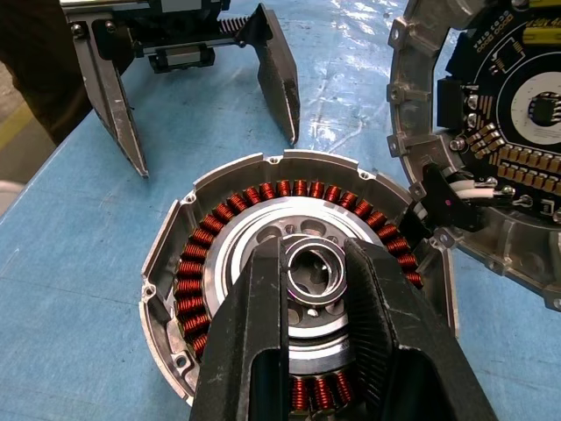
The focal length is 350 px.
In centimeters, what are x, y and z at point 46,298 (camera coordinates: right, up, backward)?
(-8.9, -3.4, -13.5)

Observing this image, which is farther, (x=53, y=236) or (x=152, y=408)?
(x=53, y=236)

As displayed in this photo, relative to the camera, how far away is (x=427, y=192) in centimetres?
11.1

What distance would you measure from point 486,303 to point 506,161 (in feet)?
0.23

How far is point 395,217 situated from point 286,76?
0.323 ft

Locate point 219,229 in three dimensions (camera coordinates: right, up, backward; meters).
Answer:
(-0.018, -0.006, -0.112)

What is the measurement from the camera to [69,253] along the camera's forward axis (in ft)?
0.48

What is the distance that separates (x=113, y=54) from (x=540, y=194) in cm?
17.4

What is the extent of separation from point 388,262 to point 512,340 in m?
0.09

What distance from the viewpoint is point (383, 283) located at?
0.07 metres

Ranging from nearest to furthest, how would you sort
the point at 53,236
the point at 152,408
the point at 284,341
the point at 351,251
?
the point at 284,341
the point at 351,251
the point at 152,408
the point at 53,236

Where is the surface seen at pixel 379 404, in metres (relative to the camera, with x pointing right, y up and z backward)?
(0.021, -0.038, -0.067)

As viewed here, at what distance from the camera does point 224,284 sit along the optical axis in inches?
3.90

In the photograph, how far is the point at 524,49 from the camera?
0.08m

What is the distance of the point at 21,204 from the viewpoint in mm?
160

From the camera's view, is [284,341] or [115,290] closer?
[284,341]

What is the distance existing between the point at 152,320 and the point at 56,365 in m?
0.06

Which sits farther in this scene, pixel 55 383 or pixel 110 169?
pixel 110 169

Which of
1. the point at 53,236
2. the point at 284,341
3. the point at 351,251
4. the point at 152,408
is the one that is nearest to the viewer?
the point at 284,341

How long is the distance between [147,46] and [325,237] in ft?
0.48

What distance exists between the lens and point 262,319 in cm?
6.4

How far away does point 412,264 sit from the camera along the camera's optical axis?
0.11 m

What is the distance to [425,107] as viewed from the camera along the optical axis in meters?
0.11
